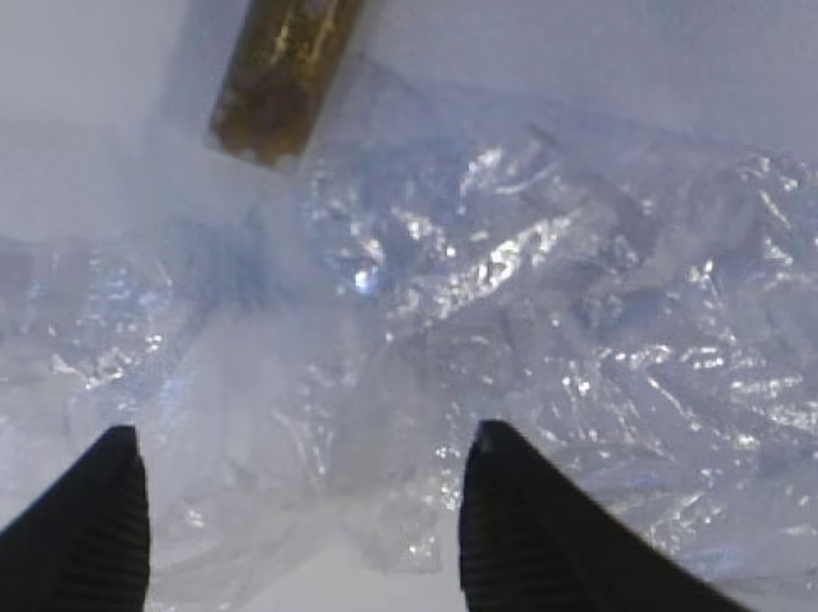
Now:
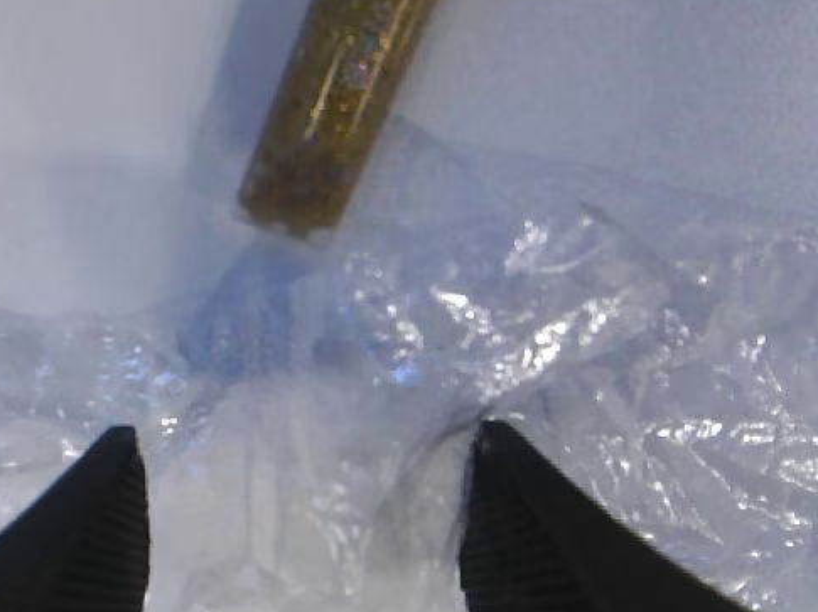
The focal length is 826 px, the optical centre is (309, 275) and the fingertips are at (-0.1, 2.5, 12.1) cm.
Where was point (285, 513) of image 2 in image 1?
[257, 414]
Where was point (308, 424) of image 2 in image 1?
[279, 333]
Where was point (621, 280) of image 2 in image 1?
[570, 203]
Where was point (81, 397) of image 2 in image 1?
[70, 316]
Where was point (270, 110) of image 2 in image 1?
[238, 39]
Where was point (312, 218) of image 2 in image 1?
[280, 146]
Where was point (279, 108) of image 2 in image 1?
[246, 37]
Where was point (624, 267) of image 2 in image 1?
[573, 190]
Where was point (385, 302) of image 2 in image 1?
[349, 221]
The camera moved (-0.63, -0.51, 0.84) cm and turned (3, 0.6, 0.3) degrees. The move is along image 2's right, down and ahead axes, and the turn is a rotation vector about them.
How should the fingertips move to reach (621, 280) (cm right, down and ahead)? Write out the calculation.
Match in image 1: (570, 203)
Lens distortion: small
Corrected for the turn = (570, 203) rotated by (-3, -0.6, -0.3) degrees = (559, 245)
Parallax in x = 559 - 621 = -62 px
Pixels from centre = 559 - 309 = 250 px
Depth = (focal length × move right - pixels from centre × move ahead) / parallax = (826 × (-0.63) - 250 × 0.84) / (-62) = (-520.38 - 210) / (-62) = -730.38 / (-62) = 11.8 cm
Right of the camera = (x - centre x) × depth / focal length = (621 - 309) × 11.8 / 826 = 4.5 cm
Down from the camera = (y - centre y) × depth / focal length = (280 - 275) × 11.8 / 826 = 0.1 cm
Offset = (right, down, depth) - fingertips = (4.5, 0.1, 11.8) - (-0.1, 2.5, 12.1) = (4.6, -2.4, -0.3) cm
Between the fingers? no
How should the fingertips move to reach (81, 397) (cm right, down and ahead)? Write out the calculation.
Match in image 1: (70, 316)
Lens distortion: small
Corrected for the turn = (70, 316) rotated by (-3, -0.6, -0.3) degrees = (60, 361)
Parallax in y = 361 - 397 = -36 px
Pixels from centre = 361 - 275 = 86 px
Depth = (focal length × move down - pixels from centre × move ahead) / parallax = (826 × (-0.51) - 86 × 0.84) / (-36) = (-421.26 - 72.24) / (-36) = -493.5 / (-36) = 13.7 cm
Right of the camera = (x - centre x) × depth / focal length = (81 - 309) × 13.7 / 826 = -3.8 cm
Down from the camera = (y - centre y) × depth / focal length = (397 - 275) × 13.7 / 826 = 2.0 cm
Offset = (right, down, depth) - fingertips = (-3.8, 2.0, 13.7) - (-0.1, 2.5, 12.1) = (-3.7, -0.5, 1.6) cm
Between the fingers? no
